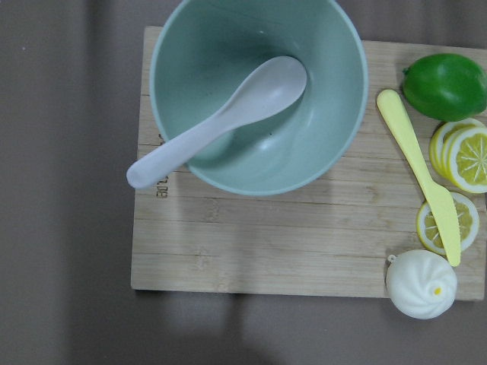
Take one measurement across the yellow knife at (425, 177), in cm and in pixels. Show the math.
True size ≈ 16.3 cm
Opposite edges: (386, 90), (460, 251)
Size in pixels = √((460 - 386)² + (251 - 90)²) = 177 px
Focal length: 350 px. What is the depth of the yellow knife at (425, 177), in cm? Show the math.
Depth = focal length · true size / size in pixels = 350 · 16.3 / 177 = 32.2 cm
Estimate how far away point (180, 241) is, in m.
0.320
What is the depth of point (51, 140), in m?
0.326
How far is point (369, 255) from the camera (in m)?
0.327
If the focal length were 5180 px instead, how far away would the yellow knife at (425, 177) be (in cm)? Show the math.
Depth = focal length · true size / size in pixels = 5180 · 16.3 / 177 = 477.0 cm
